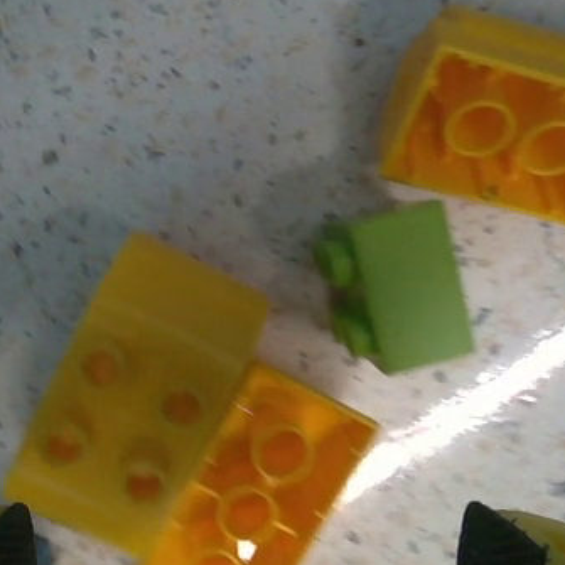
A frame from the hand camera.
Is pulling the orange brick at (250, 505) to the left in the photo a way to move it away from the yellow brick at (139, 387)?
no
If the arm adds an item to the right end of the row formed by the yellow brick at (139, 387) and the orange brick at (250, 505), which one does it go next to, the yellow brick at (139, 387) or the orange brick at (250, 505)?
the orange brick
